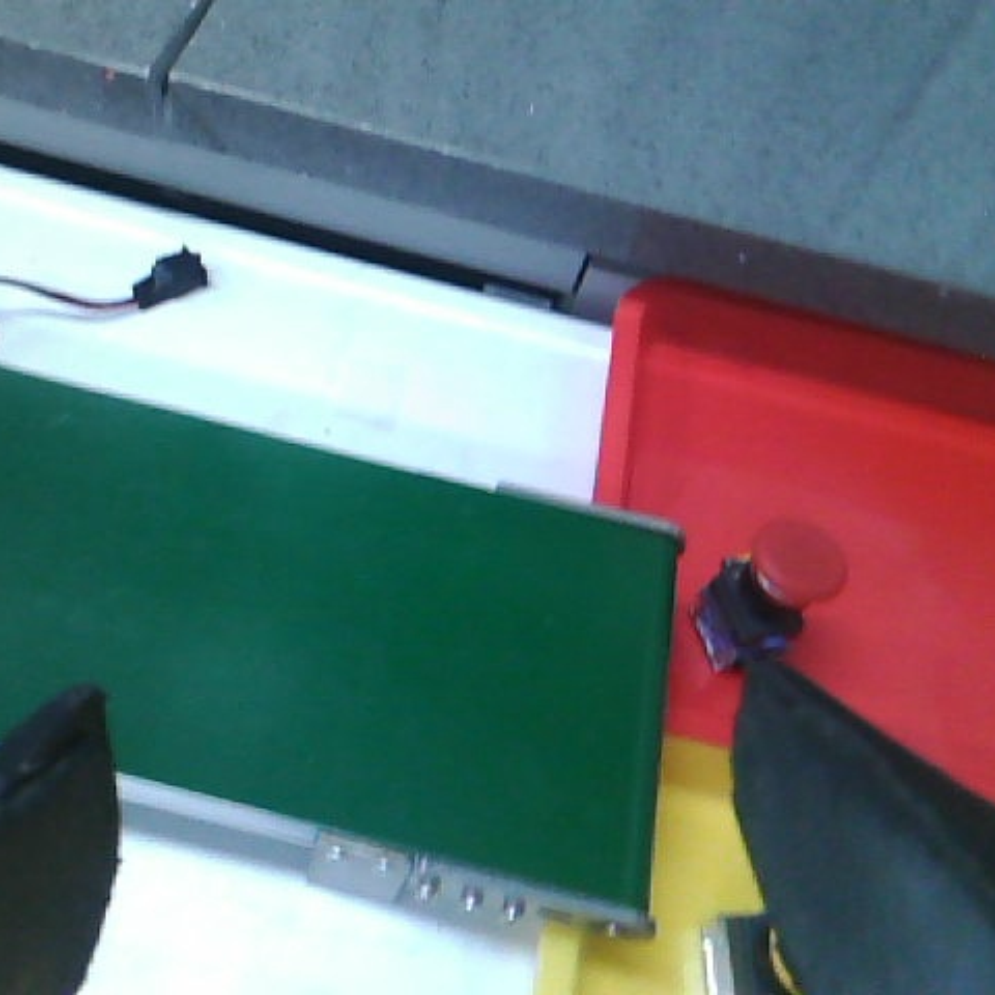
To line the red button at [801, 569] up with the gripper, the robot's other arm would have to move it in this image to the left.
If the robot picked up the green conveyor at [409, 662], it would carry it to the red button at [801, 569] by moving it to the right in the frame.
